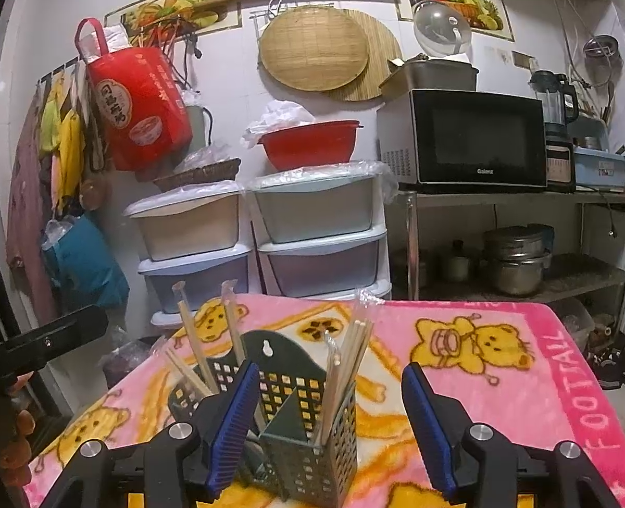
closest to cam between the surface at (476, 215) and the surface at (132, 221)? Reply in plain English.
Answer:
The surface at (132, 221) is nearer.
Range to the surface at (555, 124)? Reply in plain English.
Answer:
Depth: 79.1 centimetres.
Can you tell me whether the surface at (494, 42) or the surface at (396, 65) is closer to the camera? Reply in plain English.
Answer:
The surface at (396, 65) is nearer.
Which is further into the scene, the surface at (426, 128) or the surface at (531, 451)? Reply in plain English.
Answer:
The surface at (426, 128).
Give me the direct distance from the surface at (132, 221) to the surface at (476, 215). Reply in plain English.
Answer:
I'd say 125.1 centimetres.
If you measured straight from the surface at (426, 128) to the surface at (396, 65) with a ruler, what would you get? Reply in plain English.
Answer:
Best guess: 23.8 centimetres.
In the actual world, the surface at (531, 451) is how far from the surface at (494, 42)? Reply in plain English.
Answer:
roughly 157.8 centimetres
